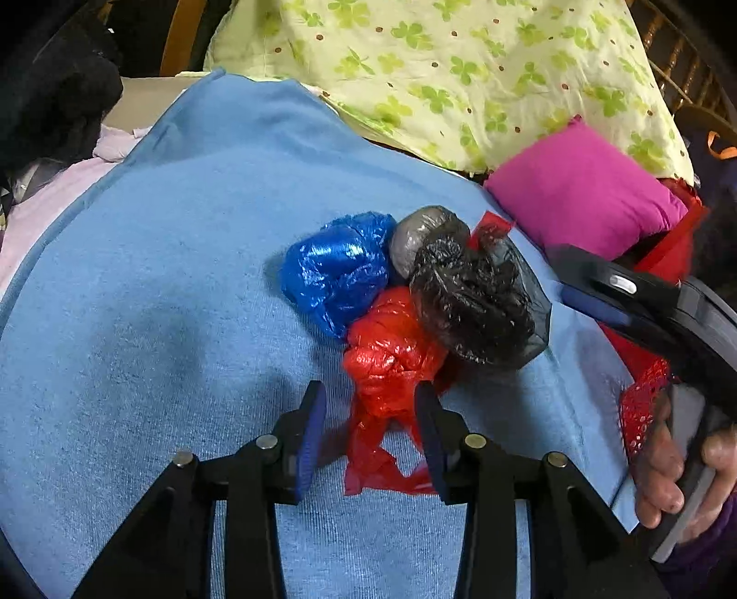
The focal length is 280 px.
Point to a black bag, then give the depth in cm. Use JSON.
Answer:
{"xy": [479, 304], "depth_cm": 13.1}

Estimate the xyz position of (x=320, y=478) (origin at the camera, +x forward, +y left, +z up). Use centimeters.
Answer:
(11.9, 2.1, -7.9)

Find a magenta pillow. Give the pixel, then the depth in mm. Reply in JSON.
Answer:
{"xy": [585, 194], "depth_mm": 353}

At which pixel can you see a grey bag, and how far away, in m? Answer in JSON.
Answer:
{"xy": [424, 235], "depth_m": 0.159}

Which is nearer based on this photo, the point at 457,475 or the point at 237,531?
the point at 237,531

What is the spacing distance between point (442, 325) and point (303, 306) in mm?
81

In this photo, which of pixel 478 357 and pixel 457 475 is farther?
pixel 478 357

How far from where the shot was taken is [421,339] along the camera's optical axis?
138mm

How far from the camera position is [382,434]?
0.442ft

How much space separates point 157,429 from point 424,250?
17.1 centimetres

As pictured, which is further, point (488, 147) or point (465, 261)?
point (488, 147)

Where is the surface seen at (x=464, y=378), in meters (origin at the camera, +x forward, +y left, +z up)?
(0.187, -0.071, -0.045)

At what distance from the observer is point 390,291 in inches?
6.26

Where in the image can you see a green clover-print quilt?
(461, 69)

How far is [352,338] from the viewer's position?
0.452ft

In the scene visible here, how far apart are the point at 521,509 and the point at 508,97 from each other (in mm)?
918

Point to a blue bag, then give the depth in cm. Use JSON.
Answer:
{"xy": [336, 272], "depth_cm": 15.6}

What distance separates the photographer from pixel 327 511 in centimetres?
10.9

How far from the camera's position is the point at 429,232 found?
159 millimetres

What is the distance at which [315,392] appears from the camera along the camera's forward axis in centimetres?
10.6

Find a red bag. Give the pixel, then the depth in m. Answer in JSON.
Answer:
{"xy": [392, 364], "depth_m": 0.130}

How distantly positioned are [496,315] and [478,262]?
35 millimetres

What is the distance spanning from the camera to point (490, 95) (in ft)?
1.903
